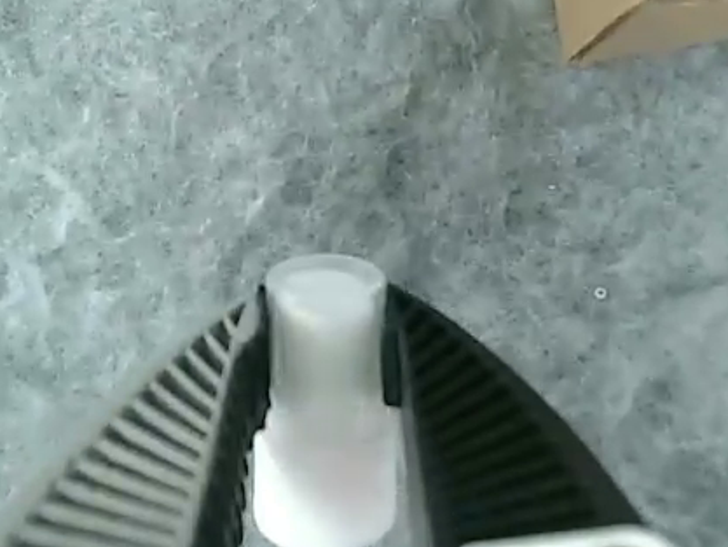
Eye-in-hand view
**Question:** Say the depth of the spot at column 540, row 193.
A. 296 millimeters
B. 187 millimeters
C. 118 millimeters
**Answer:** B. 187 millimeters

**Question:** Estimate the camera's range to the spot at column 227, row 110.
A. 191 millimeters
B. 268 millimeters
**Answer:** A. 191 millimeters

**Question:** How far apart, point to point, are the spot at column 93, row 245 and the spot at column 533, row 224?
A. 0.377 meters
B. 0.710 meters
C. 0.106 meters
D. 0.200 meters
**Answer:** C. 0.106 meters

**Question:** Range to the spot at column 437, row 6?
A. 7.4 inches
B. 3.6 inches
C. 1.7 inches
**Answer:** A. 7.4 inches

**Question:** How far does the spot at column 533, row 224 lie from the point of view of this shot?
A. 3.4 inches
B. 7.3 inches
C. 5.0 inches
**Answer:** B. 7.3 inches

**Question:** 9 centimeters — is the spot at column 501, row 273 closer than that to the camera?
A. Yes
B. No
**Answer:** B. No

